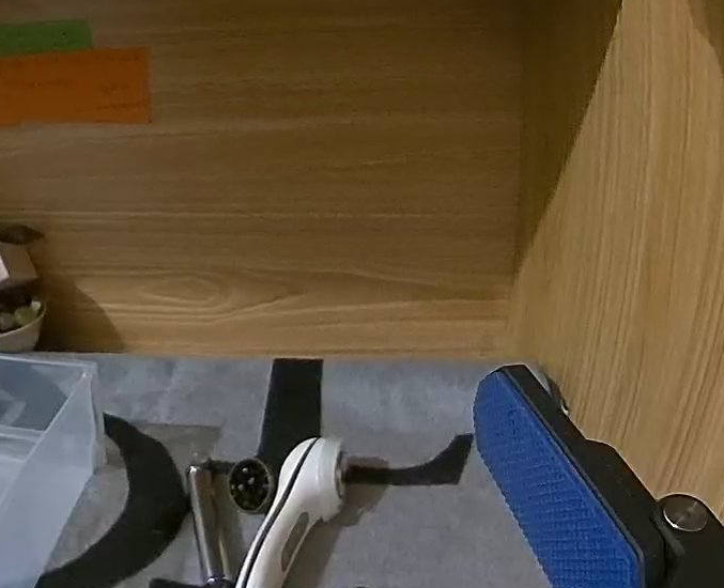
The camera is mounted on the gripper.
From the viewpoint of this photo, the spot at pixel (274, 428) is 46cm away.
Between the spot at pixel (264, 253) and the spot at pixel (511, 375), the one that lies farther from the camera is the spot at pixel (264, 253).
In this image, the depth of the spot at pixel (214, 137) is roughly 52cm.
Depth comparison of the spot at pixel (451, 132) and the spot at pixel (104, 506): the farther is the spot at pixel (451, 132).
As far as I can tell, the spot at pixel (367, 172) is 55cm from the camera.
